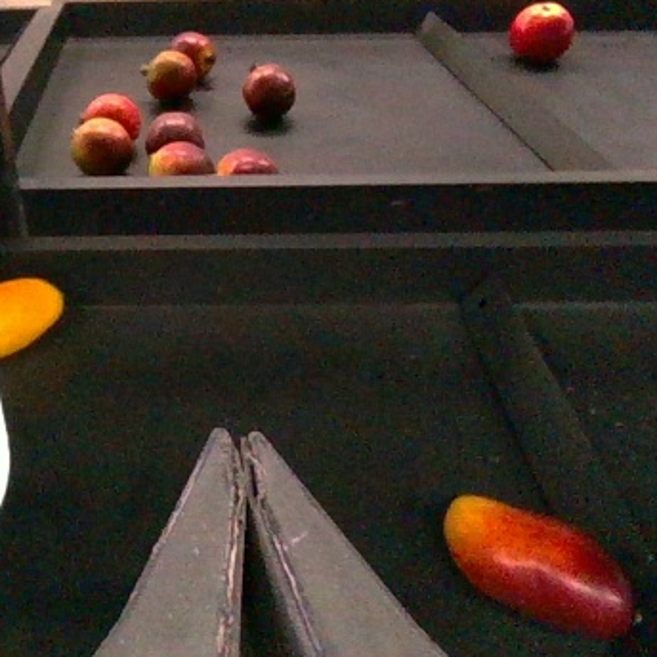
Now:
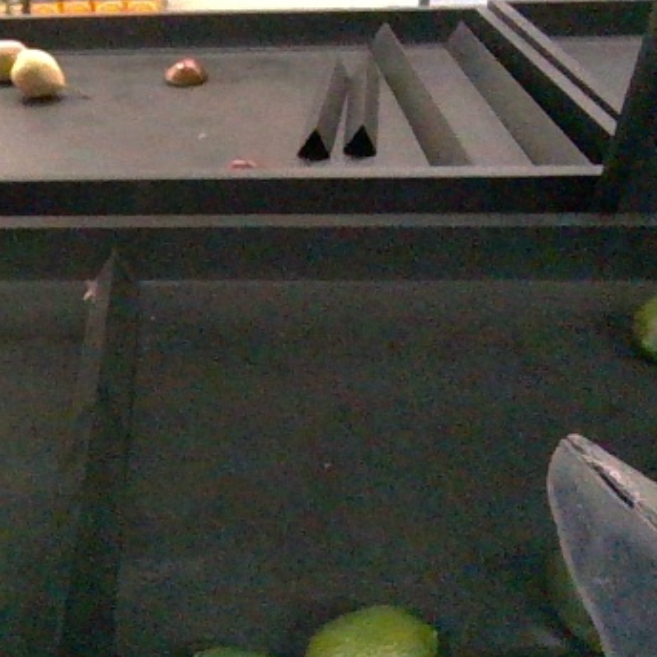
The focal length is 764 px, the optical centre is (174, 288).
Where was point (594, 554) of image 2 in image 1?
on the gripper
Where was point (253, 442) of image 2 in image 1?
hidden
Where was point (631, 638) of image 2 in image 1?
on the gripper
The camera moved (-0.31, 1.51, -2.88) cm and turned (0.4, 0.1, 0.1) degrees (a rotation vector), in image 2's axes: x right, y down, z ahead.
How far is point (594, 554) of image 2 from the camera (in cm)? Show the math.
In image 1: it moves with the camera, so can't triangulate
Depth: about 8.9 cm
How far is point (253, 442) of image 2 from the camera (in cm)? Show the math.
In image 1: hidden, so can't triangulate
Depth: about 65.6 cm
